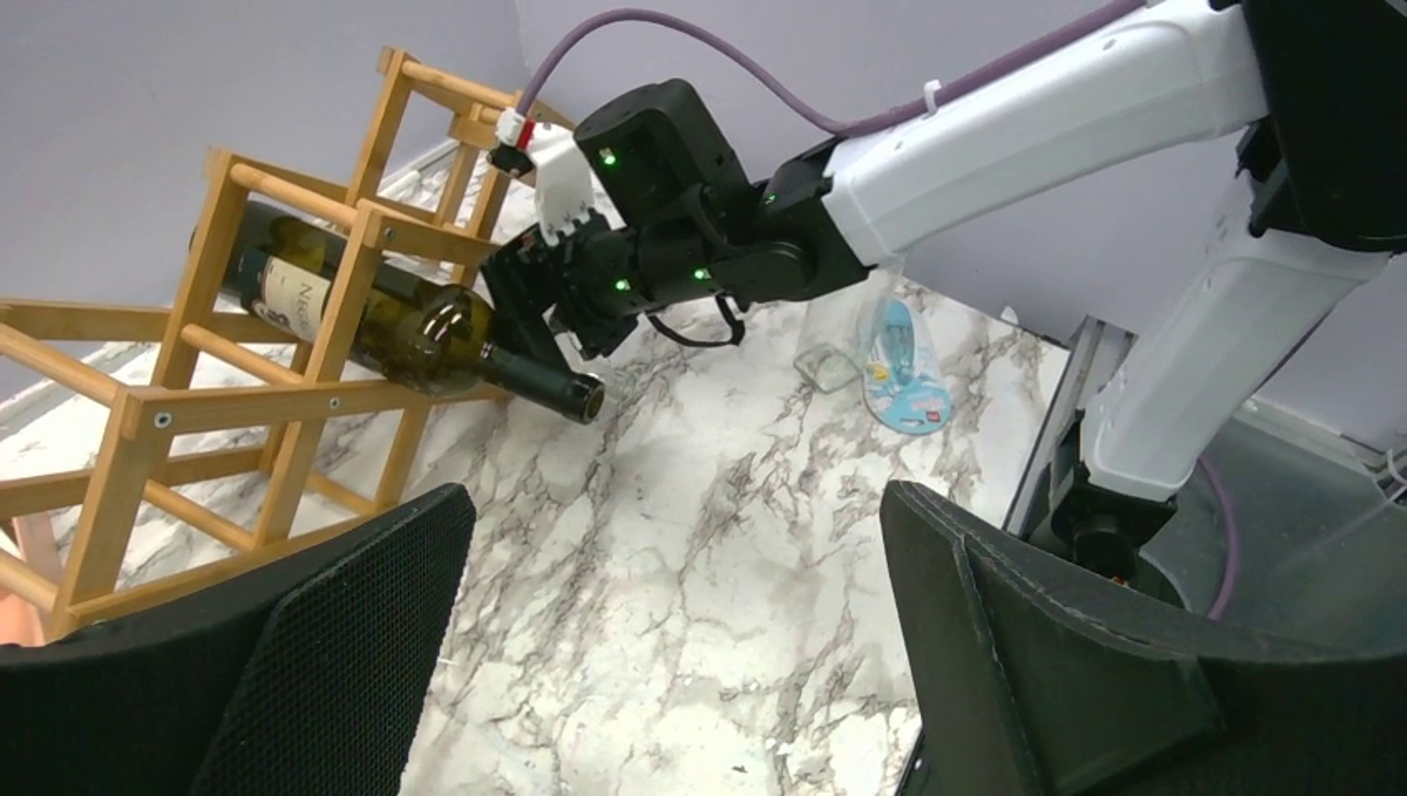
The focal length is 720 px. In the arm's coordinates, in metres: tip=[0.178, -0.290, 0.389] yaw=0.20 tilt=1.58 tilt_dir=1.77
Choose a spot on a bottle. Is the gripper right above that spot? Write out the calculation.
Bottle: pixel (422, 340)
Spot straight below the gripper: below the picture
Error right in the picture ≈ -0.147 m
Error up in the picture ≈ 0.233 m
Picture right, in the arm's axes = (cos(yaw), sin(yaw)) = (cos(0.20), sin(0.20)) = (0.980, 0.199)
Picture up, in the arm's axes = (-sin(yaw), cos(yaw)) = (-0.199, 0.980)
Move = error right * picture right + error up * picture up = -0.147 * (0.980, 0.199) + 0.233 * (-0.199, 0.980) = (-0.190, 0.199) m
Target = tip + move = (0.178, -0.290) + (-0.190, 0.199) = (-0.012, -0.091) m
Length of the move = sqrt((-0.190)^2 + 0.199^2) = 0.275 m
Lined up (within 0.02 m)? 0.275 >= 0.02, so no
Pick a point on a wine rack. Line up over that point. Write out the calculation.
Wine rack: pixel (158, 410)
Spot straight below the gripper: below the picture
Error right in the picture ≈ -0.226 m
Error up in the picture ≈ 0.125 m
Picture right, in the arm's axes = (cos(yaw), sin(yaw)) = (cos(0.20), sin(0.20)) = (0.980, 0.199)
Picture up, in the arm's axes = (-sin(yaw), cos(yaw)) = (-0.199, 0.980)
Move = error right * picture right + error up * picture up = -0.226 * (0.980, 0.199) + 0.125 * (-0.199, 0.980) = (-0.246, 0.078) m
Target = tip + move = (0.178, -0.290) + (-0.246, 0.078) = (-0.068, -0.212) m
Length of the move = sqrt((-0.246)^2 + 0.078^2) = 0.258 m
Lined up already (within 0.02 m)? 0.258 >= 0.02, so no
